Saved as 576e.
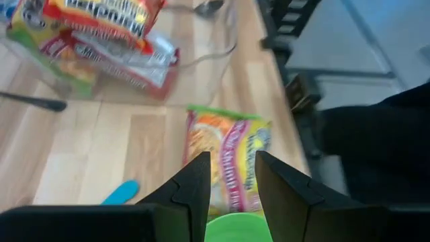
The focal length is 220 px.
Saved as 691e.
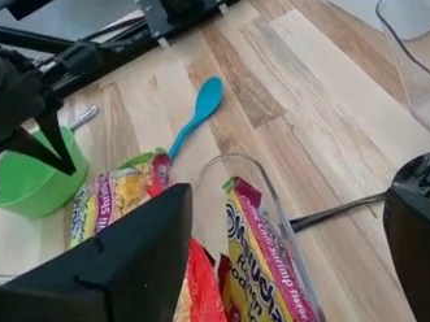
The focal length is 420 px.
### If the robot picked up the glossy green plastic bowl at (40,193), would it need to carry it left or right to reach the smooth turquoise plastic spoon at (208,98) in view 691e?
right

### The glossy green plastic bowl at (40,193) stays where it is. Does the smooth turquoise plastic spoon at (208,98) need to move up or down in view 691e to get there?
down

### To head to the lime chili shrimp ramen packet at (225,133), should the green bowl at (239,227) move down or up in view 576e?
up

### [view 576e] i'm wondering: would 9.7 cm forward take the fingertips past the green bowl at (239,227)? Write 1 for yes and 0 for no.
1

